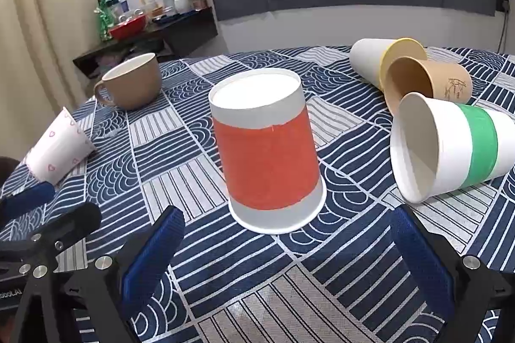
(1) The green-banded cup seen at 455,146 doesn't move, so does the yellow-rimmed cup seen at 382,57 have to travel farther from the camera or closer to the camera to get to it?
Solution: Closer
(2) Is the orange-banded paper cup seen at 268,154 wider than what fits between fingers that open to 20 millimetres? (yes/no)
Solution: Yes
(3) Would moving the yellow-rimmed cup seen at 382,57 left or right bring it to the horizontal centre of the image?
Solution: Left
